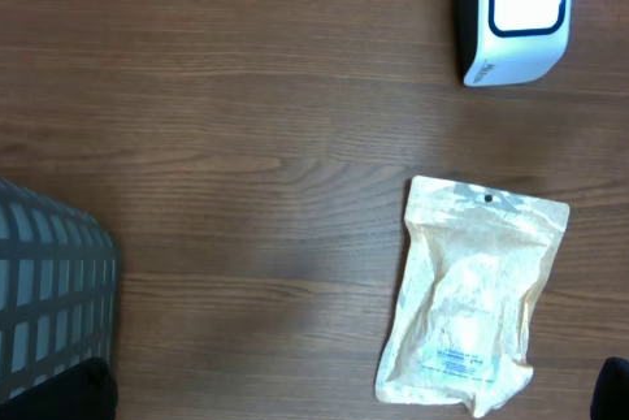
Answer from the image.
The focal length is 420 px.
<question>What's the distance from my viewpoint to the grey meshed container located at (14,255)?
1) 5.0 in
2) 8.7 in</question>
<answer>2</answer>
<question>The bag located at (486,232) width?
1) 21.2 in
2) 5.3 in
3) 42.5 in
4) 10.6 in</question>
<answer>2</answer>
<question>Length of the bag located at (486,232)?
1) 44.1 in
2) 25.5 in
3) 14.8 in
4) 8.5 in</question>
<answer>4</answer>
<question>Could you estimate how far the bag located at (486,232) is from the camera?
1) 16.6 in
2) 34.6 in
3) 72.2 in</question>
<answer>1</answer>
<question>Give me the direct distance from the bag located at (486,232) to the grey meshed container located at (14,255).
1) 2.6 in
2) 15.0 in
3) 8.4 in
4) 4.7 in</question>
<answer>2</answer>
